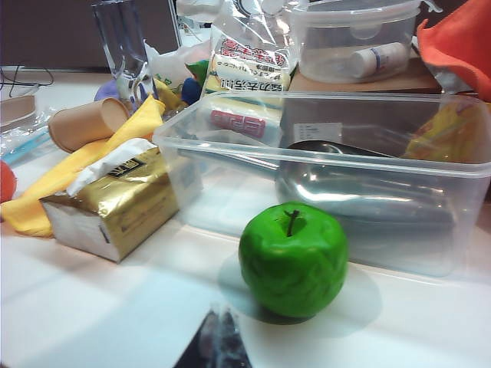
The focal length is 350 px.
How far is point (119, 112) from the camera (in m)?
0.514
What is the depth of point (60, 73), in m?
1.074
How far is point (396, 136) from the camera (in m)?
0.371
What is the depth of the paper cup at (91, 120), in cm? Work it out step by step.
True size ≈ 11.7 cm
Endpoints: (51, 137), (125, 107)
Size in the image = √((125 - 51)² + (137 - 107)²) = 80 px
Depth = focal length · true size / size in the image = 350 · 11.7 / 80 = 51.2 cm
